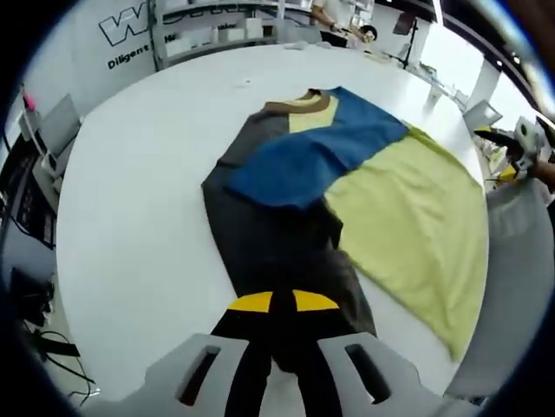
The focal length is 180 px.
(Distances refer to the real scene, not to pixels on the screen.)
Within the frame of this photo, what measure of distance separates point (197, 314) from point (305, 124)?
257mm

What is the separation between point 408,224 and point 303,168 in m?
0.13

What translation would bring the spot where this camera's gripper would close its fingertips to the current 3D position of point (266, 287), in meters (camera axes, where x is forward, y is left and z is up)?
(0.008, 0.008, -0.010)

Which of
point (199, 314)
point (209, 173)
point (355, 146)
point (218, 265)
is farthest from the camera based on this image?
point (355, 146)

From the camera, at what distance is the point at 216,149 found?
0.681 ft

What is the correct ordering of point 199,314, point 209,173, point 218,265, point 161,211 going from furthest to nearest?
1. point 209,173
2. point 161,211
3. point 218,265
4. point 199,314

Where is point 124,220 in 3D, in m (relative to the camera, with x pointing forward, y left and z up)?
(0.148, 0.172, -0.013)

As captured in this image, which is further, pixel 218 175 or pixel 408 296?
pixel 218 175

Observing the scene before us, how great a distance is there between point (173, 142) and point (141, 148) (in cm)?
6.1

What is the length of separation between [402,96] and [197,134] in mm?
629

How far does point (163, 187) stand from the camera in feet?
0.57

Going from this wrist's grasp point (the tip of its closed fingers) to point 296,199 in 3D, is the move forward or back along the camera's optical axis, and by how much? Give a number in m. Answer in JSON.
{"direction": "forward", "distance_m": 0.031}

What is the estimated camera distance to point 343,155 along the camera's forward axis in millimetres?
193

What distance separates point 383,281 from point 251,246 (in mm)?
116

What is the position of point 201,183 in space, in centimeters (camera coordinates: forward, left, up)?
(17.5, 8.1, 2.5)

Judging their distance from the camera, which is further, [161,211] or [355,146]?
[355,146]

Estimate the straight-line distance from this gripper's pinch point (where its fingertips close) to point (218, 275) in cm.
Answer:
4.7

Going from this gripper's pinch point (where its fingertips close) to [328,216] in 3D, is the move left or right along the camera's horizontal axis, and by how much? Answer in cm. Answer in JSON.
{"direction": "right", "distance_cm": 4.3}

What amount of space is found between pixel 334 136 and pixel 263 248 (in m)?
0.16

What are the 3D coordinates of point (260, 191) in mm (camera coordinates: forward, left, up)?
(165, 18, 15)

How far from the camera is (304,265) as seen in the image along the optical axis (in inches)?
5.45

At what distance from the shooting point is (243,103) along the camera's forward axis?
0.28 meters

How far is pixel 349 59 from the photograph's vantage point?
701 millimetres

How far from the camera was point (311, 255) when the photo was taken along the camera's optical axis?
5.59 inches

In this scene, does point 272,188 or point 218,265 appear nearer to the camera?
point 218,265

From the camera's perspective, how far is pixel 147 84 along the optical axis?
0.42 metres

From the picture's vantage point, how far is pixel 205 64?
1.598ft
